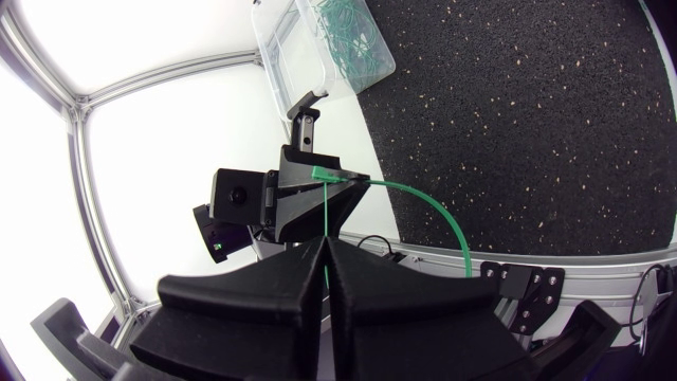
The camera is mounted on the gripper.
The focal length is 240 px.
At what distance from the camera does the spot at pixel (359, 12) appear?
Approximately 36.7 cm

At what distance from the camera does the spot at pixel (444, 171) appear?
Approximately 38.3 cm

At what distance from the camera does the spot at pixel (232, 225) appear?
Approximately 24.0 cm

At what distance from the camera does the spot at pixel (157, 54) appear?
Approximately 52.0 cm

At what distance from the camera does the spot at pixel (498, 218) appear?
Approximately 31.2 cm

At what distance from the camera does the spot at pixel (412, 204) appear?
Approximately 47.4 cm

